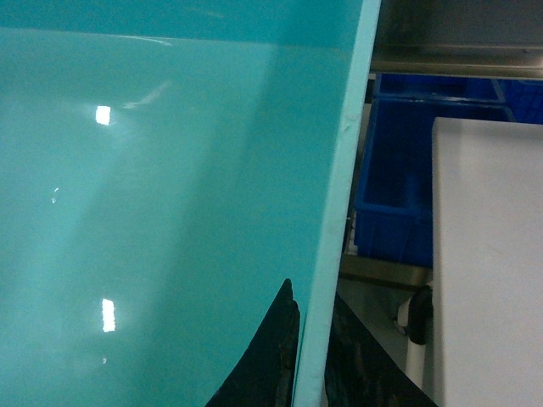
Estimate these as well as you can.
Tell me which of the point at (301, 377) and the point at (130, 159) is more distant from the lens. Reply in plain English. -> The point at (130, 159), by depth.
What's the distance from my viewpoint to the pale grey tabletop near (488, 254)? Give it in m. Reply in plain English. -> Around 0.31 meters.
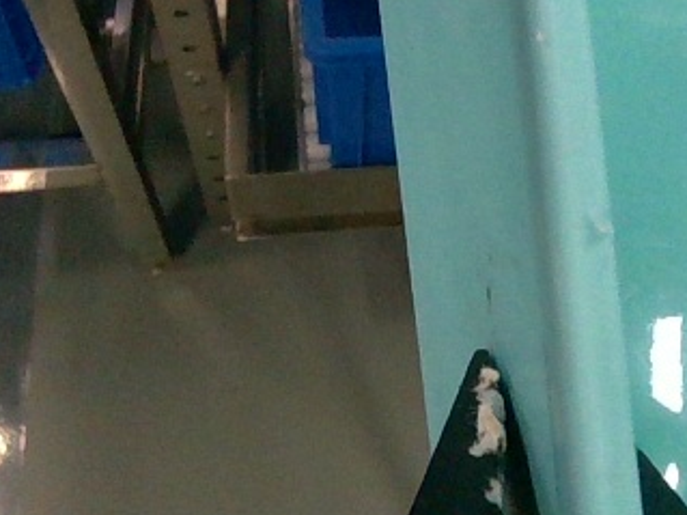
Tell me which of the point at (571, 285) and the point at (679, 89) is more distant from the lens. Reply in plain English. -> The point at (679, 89), by depth.
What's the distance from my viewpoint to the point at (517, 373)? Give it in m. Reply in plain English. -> Around 0.08 meters.
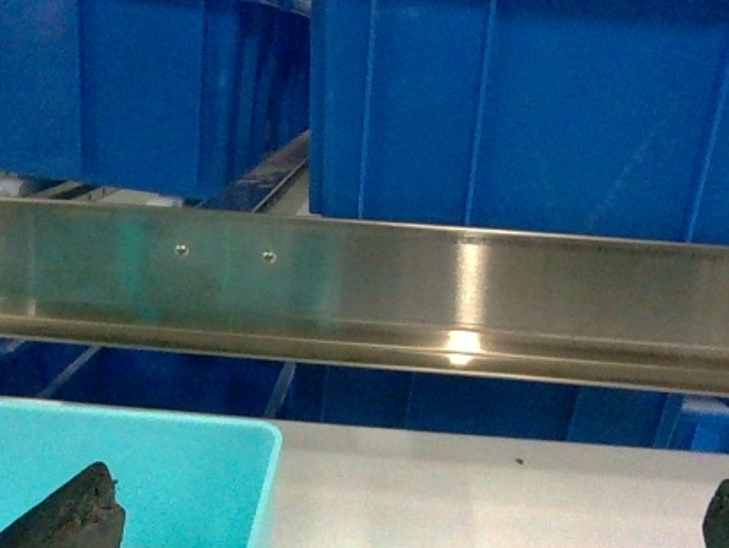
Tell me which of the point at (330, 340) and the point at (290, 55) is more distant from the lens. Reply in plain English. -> The point at (290, 55), by depth.
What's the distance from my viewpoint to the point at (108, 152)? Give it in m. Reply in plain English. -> Around 0.61 meters.
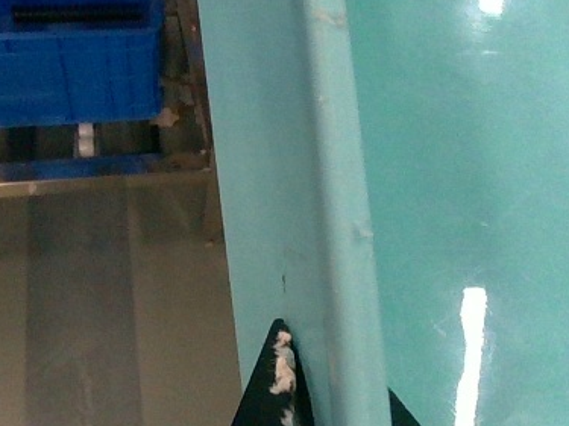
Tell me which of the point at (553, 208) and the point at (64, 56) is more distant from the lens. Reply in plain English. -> The point at (64, 56), by depth.
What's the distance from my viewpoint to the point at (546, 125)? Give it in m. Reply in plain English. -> Around 0.18 meters.
